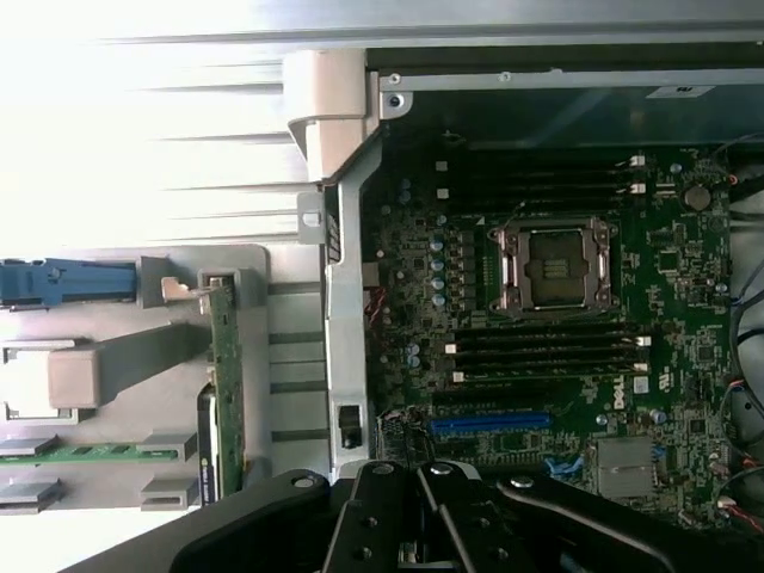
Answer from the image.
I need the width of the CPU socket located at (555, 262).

about 8.4 cm

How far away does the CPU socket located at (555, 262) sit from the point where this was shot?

about 36.0 cm

